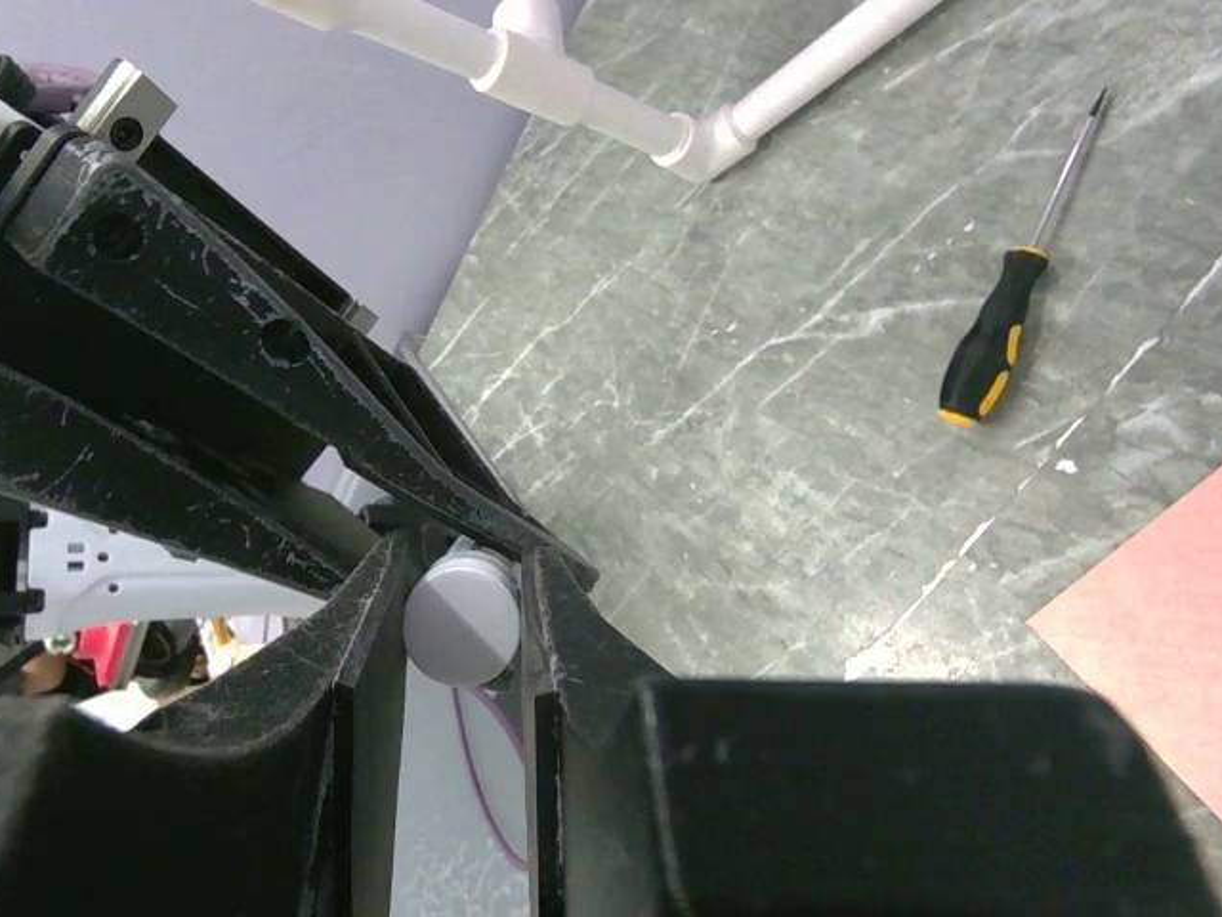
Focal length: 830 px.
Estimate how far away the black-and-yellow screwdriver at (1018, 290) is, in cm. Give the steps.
Actual size ~ 14.1 cm
Edge pixels: (953, 423), (1093, 142)
Size in the image = sqrt((1093 - 953)**2 + (423 - 142)**2) = 314 px
Distance from the camera = focal length * actual size / size in the image = 830 * 14.1 / 314 = 37.3 cm
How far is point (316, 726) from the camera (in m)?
0.071
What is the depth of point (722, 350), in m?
0.525
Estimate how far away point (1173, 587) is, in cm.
33.0
